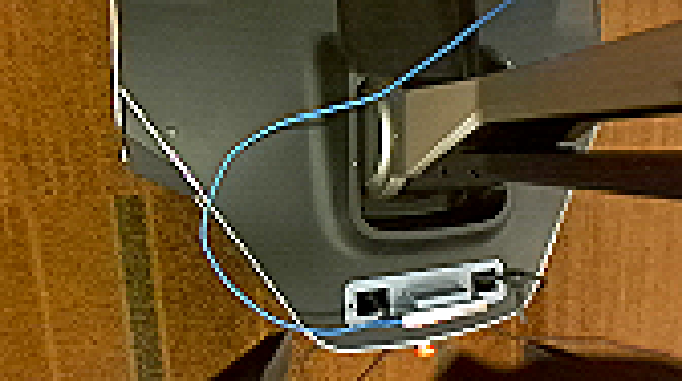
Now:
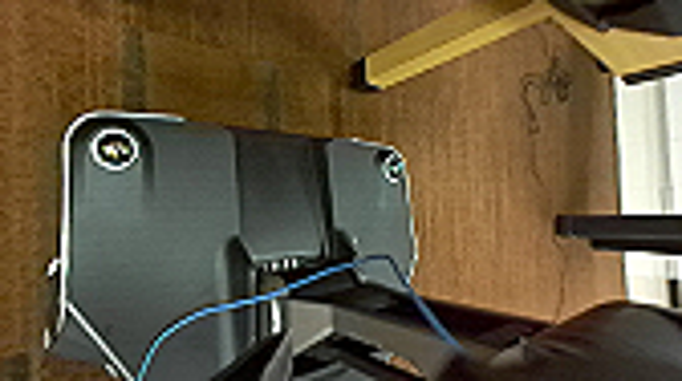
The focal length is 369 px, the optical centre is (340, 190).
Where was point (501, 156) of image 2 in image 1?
out of view
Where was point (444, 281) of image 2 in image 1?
hidden
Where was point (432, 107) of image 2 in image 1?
out of view
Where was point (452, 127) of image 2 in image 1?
out of view
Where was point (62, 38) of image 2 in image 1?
out of view
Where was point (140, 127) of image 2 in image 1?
out of view
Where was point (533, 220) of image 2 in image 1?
out of view
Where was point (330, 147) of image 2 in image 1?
out of view
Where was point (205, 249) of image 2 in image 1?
[290, 44]
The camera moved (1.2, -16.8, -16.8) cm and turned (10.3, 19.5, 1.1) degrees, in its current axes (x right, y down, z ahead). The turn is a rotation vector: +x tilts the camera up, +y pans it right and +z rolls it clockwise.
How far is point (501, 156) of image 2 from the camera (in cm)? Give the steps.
In image 1: out of view, so can't triangulate
Estimated depth ≈ 165.5 cm
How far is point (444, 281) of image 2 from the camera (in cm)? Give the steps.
In image 1: hidden, so can't triangulate
Estimated depth ≈ 136.5 cm
